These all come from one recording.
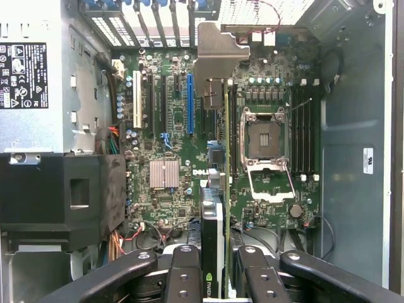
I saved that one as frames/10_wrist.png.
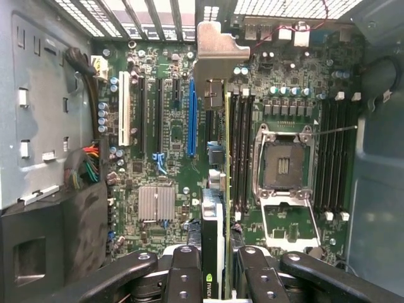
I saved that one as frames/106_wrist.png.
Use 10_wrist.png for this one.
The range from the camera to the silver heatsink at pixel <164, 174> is 0.387 m.
